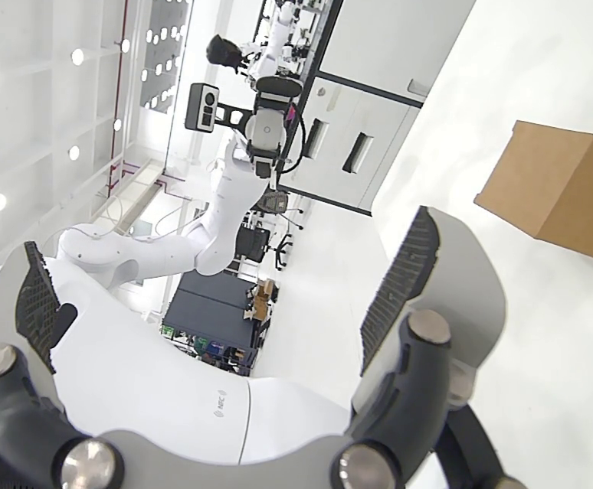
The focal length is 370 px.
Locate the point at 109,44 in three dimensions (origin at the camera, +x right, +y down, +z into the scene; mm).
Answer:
(-3010, -3204, 5216)

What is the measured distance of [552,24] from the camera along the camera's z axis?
459 mm

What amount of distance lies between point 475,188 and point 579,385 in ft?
0.935

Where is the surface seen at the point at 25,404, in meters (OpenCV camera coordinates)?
(-0.052, 0.031, 0.064)

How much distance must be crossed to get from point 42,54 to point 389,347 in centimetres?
562.6

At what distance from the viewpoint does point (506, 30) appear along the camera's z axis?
55.4 cm

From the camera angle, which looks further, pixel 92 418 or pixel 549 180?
pixel 92 418

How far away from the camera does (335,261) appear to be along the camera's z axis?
11.436 ft

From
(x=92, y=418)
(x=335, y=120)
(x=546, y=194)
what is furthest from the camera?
(x=335, y=120)

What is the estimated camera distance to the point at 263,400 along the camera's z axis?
0.508m

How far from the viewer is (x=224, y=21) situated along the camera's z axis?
19.214ft

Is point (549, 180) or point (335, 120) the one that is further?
point (335, 120)

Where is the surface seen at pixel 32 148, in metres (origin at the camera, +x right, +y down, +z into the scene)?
(-3.548, -1.283, 4.295)

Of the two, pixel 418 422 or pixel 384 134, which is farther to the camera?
pixel 384 134

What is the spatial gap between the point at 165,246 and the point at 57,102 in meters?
5.303

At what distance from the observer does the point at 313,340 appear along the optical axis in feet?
11.043

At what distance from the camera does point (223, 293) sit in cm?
494.5

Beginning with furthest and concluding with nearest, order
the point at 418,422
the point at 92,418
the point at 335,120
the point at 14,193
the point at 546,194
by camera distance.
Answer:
the point at 14,193 > the point at 335,120 > the point at 92,418 > the point at 546,194 > the point at 418,422

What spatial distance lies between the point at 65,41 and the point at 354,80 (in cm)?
517.2

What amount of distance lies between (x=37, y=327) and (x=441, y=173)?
63.3cm

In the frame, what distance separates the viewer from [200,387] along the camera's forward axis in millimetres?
479

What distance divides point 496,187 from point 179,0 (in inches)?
280.00

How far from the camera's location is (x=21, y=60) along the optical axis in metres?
3.702
